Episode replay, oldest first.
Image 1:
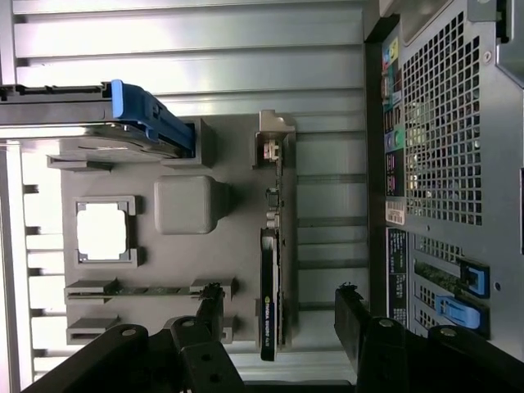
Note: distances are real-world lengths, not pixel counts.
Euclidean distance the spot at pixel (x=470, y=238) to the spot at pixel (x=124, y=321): 288 mm
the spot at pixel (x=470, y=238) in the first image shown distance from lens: 165 mm
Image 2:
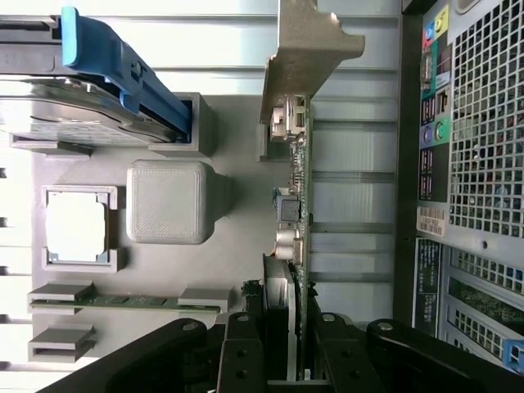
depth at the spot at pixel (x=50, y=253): 239 mm
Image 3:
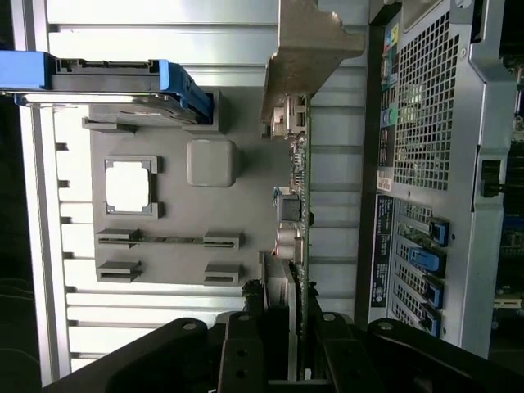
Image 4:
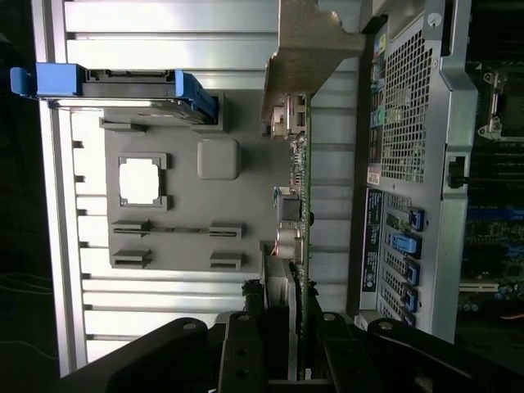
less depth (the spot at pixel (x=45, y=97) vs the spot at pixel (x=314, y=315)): The spot at pixel (x=314, y=315)
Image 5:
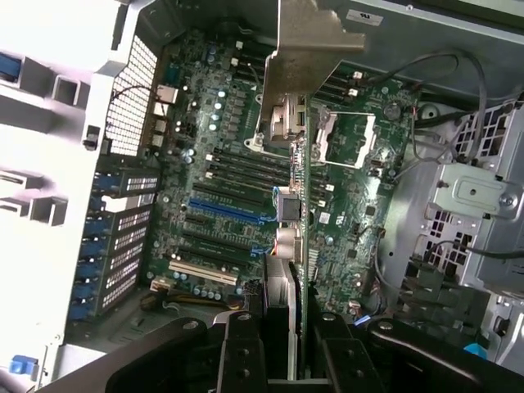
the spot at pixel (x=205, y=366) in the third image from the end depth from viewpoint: 100 mm
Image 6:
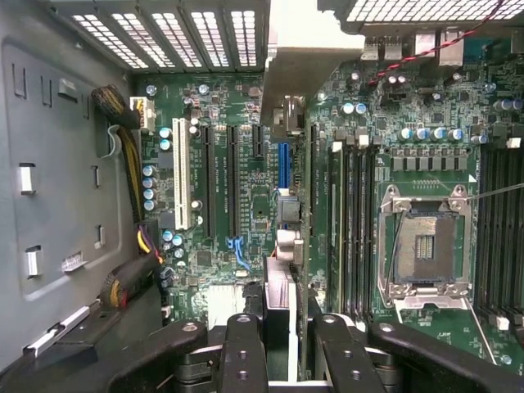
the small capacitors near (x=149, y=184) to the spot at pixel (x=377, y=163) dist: 182 mm
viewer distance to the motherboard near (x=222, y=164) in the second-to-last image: 396 mm
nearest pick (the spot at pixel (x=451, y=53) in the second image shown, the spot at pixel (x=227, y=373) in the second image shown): The spot at pixel (x=227, y=373) in the second image shown
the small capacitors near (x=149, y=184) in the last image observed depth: 253 mm
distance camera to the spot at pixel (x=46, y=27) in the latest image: 156 mm
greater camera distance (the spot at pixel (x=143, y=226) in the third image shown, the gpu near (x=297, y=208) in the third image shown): The spot at pixel (x=143, y=226) in the third image shown
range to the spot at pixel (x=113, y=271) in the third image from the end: 394 mm
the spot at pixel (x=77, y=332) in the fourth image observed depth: 405 mm
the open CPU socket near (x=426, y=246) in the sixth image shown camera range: 264 mm
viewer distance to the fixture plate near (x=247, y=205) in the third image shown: 340 mm
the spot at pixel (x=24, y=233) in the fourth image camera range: 1268 mm
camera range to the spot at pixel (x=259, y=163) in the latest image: 260 mm
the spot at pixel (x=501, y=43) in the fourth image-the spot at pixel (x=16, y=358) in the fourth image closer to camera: The spot at pixel (x=501, y=43) in the fourth image
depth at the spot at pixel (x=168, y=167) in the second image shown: 108 mm
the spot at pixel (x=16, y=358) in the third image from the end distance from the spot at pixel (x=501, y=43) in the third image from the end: 1842 mm
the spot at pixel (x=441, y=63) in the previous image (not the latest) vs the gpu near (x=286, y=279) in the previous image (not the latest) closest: The gpu near (x=286, y=279) in the previous image (not the latest)
